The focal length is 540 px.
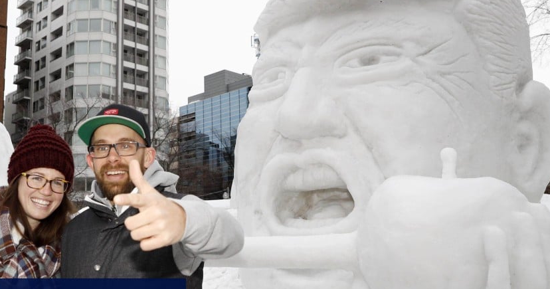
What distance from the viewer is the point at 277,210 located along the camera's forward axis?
259 centimetres

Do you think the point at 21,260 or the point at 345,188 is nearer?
the point at 21,260

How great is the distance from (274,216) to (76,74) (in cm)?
2726

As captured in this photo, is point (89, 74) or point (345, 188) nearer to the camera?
point (345, 188)

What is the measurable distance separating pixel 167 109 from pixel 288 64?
16823 millimetres

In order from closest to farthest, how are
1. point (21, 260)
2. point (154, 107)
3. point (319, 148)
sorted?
1. point (21, 260)
2. point (319, 148)
3. point (154, 107)

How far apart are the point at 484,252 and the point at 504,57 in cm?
139

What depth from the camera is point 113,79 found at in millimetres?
27421

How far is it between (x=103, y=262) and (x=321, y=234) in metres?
1.03

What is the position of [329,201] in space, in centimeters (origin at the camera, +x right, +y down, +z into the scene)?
(27, 28, 267)

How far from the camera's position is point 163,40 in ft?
100

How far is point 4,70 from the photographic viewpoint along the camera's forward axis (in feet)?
73.1

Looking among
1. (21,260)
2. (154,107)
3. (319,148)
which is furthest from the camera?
(154,107)

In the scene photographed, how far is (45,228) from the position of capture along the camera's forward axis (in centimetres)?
189

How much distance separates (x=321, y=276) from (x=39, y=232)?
1.24 meters

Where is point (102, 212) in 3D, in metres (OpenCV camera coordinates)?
(-0.57, 0.22, 1.72)

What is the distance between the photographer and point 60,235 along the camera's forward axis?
6.29ft

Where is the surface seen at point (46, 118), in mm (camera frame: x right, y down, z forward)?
(-6791, -770, 15394)

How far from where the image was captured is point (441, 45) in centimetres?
253

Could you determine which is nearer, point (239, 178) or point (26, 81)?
point (239, 178)

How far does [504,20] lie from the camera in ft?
8.83

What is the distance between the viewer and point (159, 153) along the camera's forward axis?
52.8 feet

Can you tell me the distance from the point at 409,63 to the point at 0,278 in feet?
6.14
